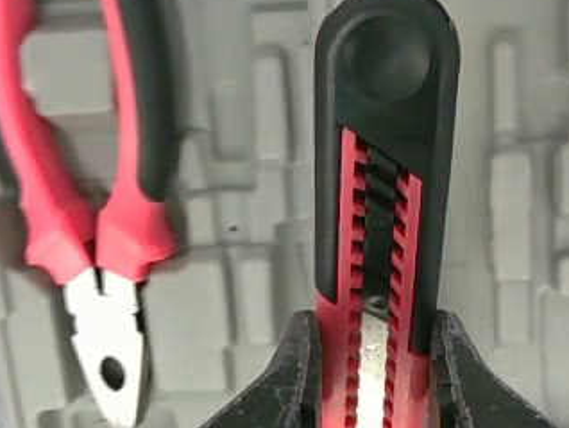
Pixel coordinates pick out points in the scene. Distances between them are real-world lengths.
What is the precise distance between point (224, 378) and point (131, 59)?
10.5cm

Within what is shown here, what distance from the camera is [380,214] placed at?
0.13 metres

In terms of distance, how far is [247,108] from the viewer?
228 millimetres

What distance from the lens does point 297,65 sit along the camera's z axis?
0.704ft

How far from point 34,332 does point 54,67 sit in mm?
84

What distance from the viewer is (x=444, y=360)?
113mm

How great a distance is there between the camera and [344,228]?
0.13 meters

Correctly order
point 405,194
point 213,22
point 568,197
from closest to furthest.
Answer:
point 405,194, point 568,197, point 213,22

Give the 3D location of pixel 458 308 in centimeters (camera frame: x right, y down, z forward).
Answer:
(5.9, 3.2, 23.2)

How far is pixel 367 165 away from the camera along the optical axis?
0.12 metres

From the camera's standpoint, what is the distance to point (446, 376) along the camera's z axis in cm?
10.9

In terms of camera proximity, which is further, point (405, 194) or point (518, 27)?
point (518, 27)

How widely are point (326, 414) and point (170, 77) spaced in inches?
4.80

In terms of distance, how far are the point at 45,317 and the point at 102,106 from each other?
0.07 metres

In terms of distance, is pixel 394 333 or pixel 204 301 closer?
pixel 394 333

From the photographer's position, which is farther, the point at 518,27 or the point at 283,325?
the point at 283,325

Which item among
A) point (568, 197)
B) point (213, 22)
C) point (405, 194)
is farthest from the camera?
point (213, 22)

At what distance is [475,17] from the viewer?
0.21 meters

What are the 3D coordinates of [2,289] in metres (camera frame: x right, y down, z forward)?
(-0.088, 0.024, 0.236)

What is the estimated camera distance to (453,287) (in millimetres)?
232

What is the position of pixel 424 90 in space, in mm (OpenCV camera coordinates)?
(23, -21, 116)

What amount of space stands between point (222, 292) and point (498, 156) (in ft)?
0.32
